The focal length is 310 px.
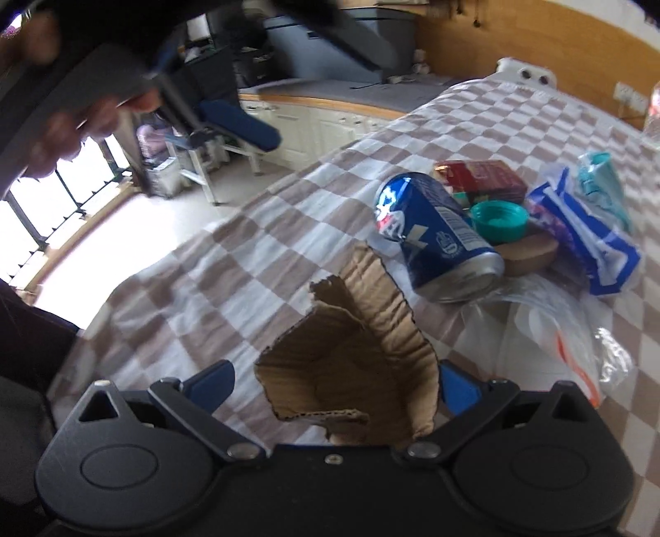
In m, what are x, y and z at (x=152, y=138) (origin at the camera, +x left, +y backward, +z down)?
(1.154, -1.508, -0.927)

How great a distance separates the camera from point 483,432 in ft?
0.208

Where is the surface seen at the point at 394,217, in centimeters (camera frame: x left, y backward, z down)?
(-3.5, -18.0, -4.2)

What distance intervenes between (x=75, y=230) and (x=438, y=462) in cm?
257.1

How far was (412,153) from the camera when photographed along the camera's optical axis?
13.09 inches

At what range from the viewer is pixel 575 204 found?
6.90 inches

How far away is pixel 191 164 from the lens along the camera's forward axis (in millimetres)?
1702

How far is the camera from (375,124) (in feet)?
3.621

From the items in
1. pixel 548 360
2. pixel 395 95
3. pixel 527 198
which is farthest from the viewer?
pixel 395 95

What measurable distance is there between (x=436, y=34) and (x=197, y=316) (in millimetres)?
1620

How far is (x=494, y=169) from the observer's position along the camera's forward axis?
258mm

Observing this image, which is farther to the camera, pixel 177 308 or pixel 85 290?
pixel 85 290

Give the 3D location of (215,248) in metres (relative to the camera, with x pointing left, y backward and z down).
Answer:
(0.108, -0.258, -0.035)

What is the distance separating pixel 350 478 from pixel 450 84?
5.008 ft

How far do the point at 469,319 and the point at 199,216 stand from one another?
1664 mm

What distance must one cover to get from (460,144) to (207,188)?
151.8 cm

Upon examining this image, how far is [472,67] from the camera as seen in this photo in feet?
3.583

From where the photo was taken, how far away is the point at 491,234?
222 mm

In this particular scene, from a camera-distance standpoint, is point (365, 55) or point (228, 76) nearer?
point (365, 55)

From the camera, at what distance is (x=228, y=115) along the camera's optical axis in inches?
6.24

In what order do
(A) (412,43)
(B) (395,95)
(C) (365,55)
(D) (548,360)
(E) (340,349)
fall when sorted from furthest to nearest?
(A) (412,43) → (B) (395,95) → (D) (548,360) → (E) (340,349) → (C) (365,55)

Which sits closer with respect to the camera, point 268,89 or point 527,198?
point 527,198

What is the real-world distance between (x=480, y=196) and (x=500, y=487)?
26.2cm
